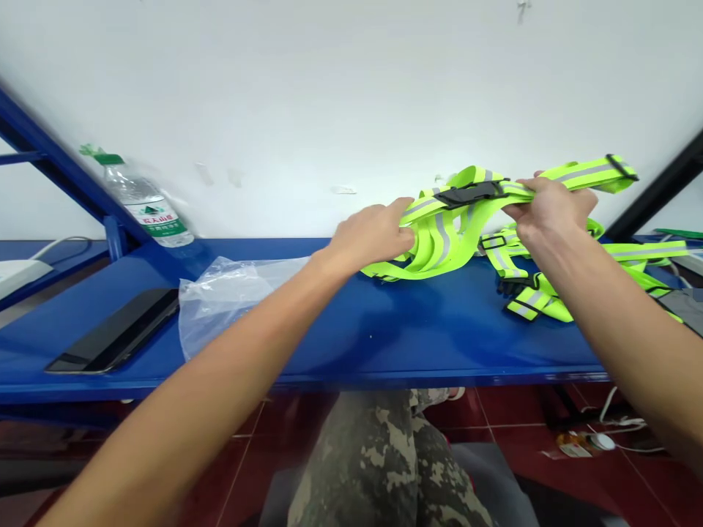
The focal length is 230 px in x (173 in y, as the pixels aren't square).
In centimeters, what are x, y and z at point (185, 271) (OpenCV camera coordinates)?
(-39.4, 2.5, 62.4)

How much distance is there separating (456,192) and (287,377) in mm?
468

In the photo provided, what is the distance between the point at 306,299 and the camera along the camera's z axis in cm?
19.9

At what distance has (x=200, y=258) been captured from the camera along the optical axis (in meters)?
0.612

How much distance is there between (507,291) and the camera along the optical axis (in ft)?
1.153

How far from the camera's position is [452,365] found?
0.394 m

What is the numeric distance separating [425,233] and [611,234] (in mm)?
580

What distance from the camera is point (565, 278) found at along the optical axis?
192 mm

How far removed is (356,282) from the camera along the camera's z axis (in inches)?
18.38

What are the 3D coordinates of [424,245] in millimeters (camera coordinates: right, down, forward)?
(101, -33, 305)

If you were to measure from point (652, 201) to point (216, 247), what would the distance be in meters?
0.996

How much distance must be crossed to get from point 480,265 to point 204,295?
1.729 ft

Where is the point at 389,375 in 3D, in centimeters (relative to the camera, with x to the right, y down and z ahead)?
(6.7, 25.9, 39.5)

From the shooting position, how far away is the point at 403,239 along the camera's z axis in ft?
0.818

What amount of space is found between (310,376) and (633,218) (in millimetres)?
817

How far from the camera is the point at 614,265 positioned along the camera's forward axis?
169mm

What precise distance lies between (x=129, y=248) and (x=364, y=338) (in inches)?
23.90

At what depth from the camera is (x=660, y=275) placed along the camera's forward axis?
1.264 ft
